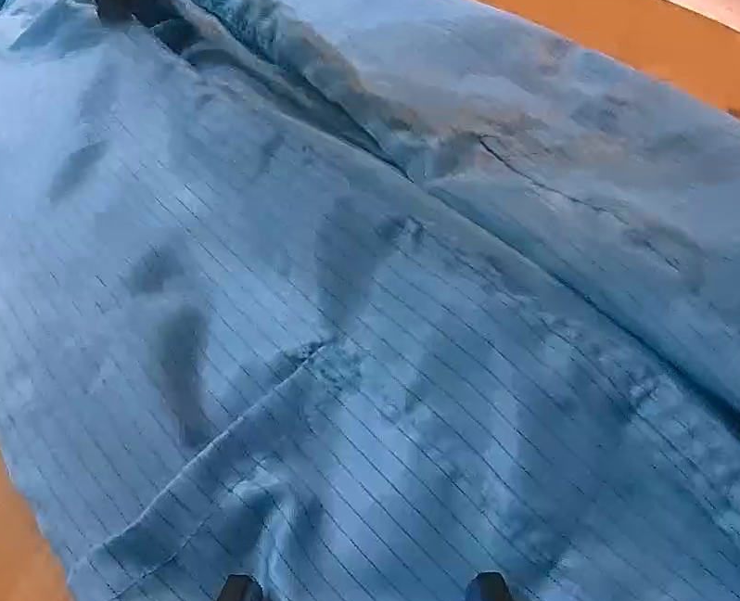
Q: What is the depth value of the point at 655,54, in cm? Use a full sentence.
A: The point at 655,54 lies at roughly 26.9 cm from the camera.
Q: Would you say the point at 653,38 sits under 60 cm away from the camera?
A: Yes
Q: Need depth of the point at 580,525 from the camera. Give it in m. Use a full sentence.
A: Along the camera's viewing axis, the point at 580,525 is 0.120 m out.
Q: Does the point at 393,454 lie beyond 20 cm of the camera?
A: No
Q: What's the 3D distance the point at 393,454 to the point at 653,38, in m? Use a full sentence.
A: The distance of the point at 393,454 from the point at 653,38 is about 0.294 m.
